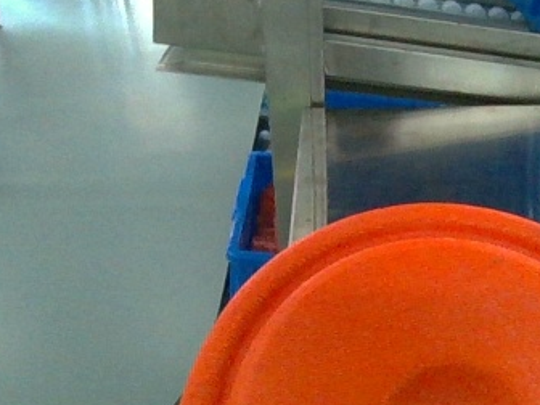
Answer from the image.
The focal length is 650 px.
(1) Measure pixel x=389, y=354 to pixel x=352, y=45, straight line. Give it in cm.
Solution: Pixel x=389, y=354 and pixel x=352, y=45 are 67.6 centimetres apart.
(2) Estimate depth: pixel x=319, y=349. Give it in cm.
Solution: Pixel x=319, y=349 lies at roughly 6.6 centimetres from the camera.
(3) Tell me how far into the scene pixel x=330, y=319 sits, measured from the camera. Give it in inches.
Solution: The distance from the camera to pixel x=330, y=319 is 2.6 inches.
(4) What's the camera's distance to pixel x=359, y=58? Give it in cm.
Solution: Pixel x=359, y=58 is at a depth of 71.7 centimetres.
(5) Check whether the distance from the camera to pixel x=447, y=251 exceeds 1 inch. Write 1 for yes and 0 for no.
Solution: 1
